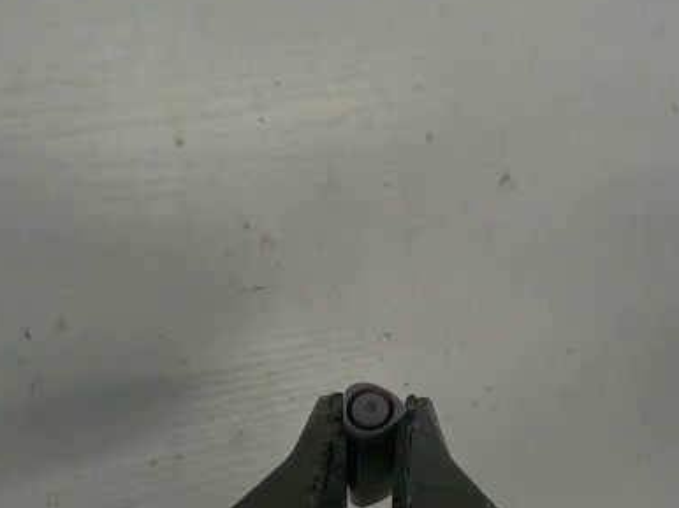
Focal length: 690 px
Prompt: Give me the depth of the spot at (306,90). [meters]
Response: 0.198 m

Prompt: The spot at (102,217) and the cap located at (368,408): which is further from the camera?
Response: the spot at (102,217)

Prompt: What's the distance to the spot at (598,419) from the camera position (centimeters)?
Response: 25.6 cm

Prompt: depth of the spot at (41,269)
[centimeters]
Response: 17.6 cm

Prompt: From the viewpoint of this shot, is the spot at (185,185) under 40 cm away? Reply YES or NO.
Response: YES

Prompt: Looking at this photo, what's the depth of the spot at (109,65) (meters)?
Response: 0.178 m

